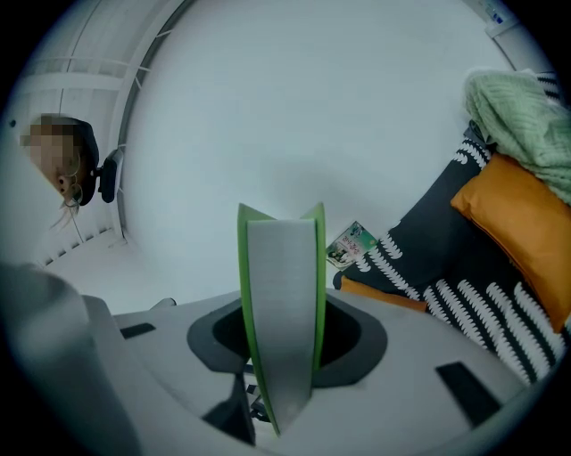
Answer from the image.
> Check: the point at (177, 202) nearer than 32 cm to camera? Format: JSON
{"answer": false}
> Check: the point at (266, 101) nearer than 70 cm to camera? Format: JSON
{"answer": true}
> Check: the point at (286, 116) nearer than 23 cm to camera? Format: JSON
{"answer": false}
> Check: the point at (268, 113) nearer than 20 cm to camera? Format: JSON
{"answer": false}
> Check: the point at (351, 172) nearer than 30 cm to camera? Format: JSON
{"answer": false}
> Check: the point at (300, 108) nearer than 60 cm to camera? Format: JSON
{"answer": true}
